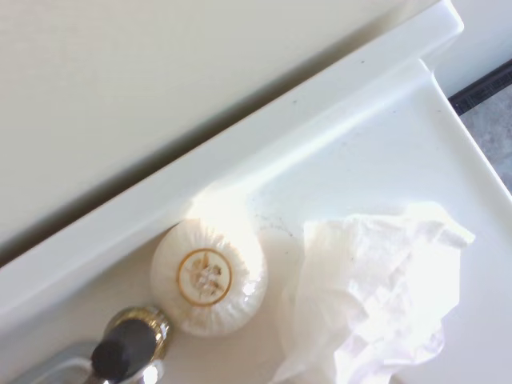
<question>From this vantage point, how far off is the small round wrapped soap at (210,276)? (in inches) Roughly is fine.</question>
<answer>10 inches</answer>
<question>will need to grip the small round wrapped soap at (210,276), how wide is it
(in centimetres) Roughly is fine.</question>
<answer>6 centimetres</answer>
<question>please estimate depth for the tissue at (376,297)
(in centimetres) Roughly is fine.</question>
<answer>24 centimetres</answer>
